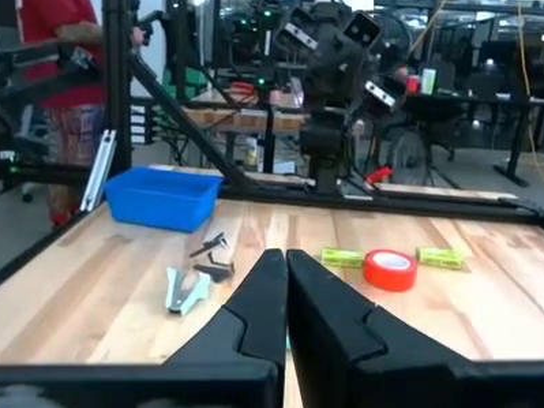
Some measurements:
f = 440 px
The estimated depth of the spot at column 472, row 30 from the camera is 357.6 cm.
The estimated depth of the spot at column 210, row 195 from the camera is 65.4 cm.
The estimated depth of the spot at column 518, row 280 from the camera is 55.8 cm.
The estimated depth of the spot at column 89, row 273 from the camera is 49.4 cm.
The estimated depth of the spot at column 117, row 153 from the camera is 76.7 cm.
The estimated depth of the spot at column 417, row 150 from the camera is 356.3 cm.
